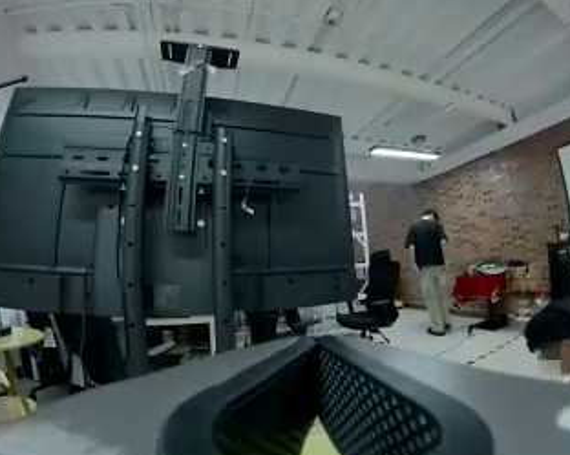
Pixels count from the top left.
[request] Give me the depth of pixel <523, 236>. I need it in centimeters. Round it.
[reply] 274 centimeters
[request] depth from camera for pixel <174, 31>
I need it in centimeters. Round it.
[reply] 182 centimeters
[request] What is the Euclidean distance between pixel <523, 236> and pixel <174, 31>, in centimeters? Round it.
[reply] 430 centimeters
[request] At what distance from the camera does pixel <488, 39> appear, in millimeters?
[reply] 1703 millimeters
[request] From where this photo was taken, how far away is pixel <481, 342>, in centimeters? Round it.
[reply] 251 centimeters
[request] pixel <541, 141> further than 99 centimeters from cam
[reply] Yes
